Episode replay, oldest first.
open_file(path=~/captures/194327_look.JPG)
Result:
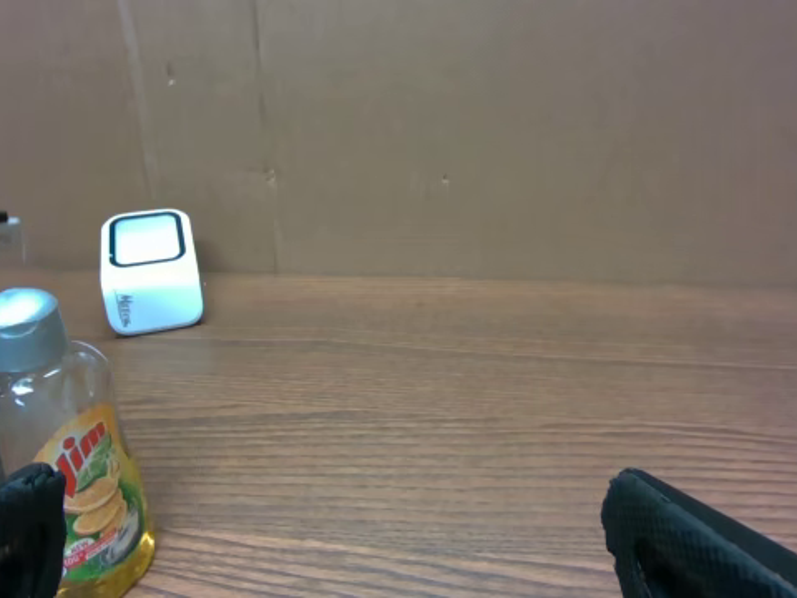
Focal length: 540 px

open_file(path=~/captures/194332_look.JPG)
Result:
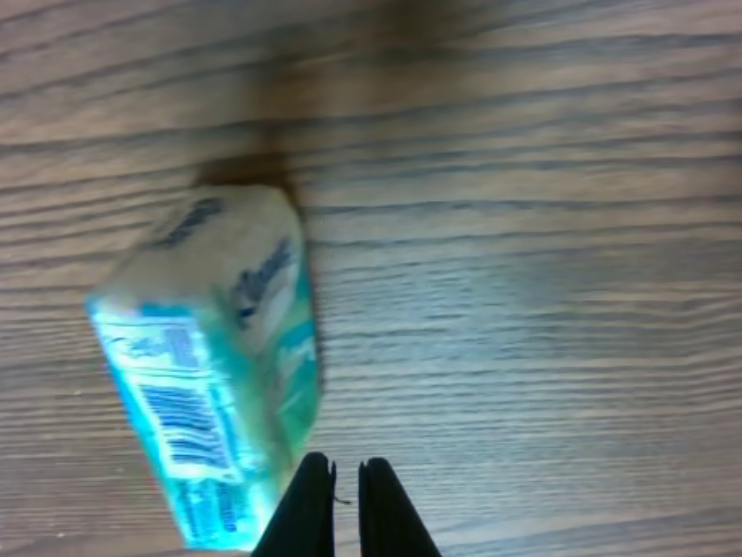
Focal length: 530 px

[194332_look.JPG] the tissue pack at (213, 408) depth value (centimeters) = 9.8
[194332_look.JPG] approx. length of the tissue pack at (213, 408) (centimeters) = 8.2
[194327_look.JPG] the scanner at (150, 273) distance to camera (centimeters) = 51.2
